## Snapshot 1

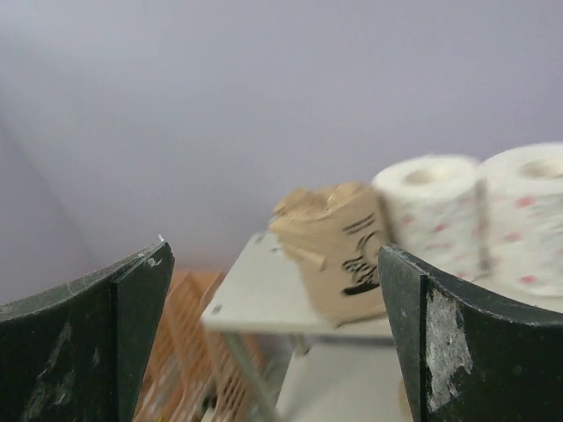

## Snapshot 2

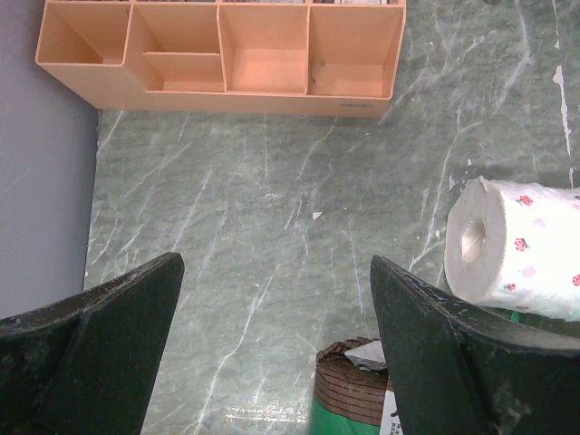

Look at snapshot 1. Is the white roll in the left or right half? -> right
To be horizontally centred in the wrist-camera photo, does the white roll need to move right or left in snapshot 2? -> left
